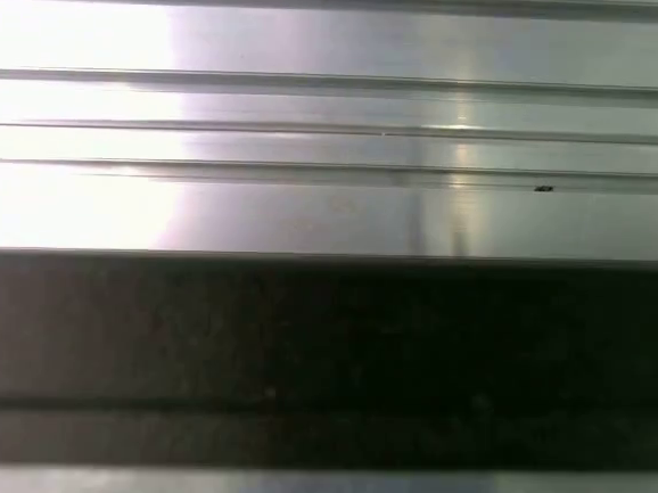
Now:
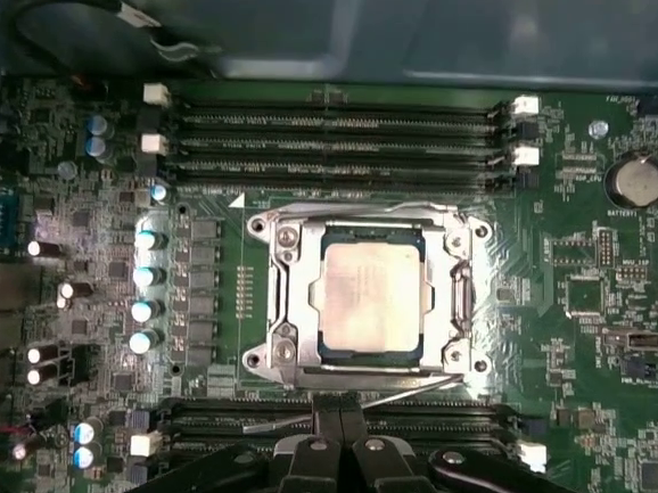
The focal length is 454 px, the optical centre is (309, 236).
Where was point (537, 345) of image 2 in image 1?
out of view
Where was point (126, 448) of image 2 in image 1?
out of view
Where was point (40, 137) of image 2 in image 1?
out of view
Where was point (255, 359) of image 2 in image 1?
out of view
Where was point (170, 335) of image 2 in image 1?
out of view
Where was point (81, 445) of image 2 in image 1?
out of view
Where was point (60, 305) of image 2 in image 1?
out of view
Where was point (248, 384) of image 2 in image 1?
out of view
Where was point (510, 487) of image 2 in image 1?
on the gripper
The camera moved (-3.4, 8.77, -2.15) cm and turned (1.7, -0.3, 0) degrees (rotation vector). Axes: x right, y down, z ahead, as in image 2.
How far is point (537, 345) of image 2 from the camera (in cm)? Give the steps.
Same point in image 1: out of view, so can't triangulate
Estimated depth ≈ 18.9 cm
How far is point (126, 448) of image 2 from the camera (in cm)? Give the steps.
Same point in image 1: out of view, so can't triangulate
Estimated depth ≈ 18.2 cm
